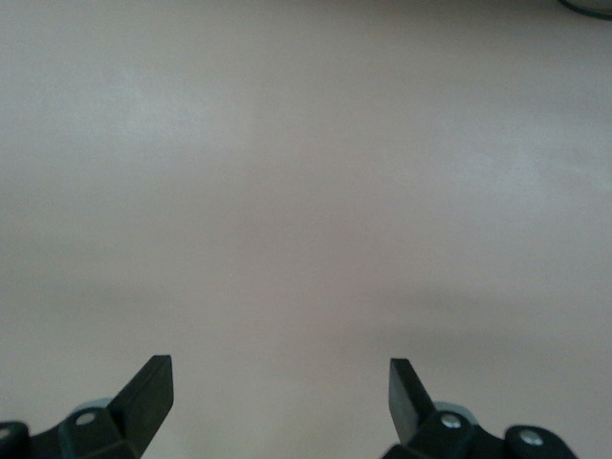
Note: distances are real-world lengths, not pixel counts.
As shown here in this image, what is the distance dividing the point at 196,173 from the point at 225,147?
0.06m

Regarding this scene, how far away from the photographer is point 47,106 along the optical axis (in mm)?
559

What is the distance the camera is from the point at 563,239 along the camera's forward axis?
58.4cm

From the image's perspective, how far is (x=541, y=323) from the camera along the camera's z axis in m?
0.60

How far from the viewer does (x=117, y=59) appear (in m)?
0.55

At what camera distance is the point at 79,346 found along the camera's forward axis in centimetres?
60.9

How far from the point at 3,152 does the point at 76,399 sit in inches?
16.44

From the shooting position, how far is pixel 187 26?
54.4 cm

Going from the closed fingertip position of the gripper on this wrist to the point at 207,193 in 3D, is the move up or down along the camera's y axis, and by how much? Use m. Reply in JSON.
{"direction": "up", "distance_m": 0.118}

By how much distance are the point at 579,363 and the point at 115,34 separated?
903 mm

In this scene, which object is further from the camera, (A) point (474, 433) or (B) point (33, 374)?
(B) point (33, 374)

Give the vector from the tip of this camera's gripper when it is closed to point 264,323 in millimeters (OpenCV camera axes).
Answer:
(-61, 91, 439)

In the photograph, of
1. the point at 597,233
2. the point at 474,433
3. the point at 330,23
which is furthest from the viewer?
the point at 597,233

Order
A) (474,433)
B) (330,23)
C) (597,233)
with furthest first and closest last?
(597,233)
(330,23)
(474,433)

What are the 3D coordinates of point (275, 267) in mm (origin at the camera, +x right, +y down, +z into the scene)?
(-52, 58, 591)

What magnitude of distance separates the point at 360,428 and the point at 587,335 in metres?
0.41

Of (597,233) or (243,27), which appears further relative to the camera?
(597,233)

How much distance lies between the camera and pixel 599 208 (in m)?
0.58

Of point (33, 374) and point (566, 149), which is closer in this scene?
point (566, 149)

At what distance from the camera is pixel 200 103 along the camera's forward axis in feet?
1.83

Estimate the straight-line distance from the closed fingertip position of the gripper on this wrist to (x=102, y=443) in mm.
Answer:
80

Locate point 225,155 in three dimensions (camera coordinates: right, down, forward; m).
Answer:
(-0.128, -0.116, 0.568)

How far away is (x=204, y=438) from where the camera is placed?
62.9 cm

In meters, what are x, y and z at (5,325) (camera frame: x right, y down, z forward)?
(-0.499, 0.156, 0.604)

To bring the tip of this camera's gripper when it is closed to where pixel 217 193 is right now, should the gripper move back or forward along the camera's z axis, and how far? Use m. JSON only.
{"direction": "forward", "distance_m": 0.412}

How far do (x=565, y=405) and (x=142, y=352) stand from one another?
71.6cm

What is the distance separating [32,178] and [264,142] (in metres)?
0.37
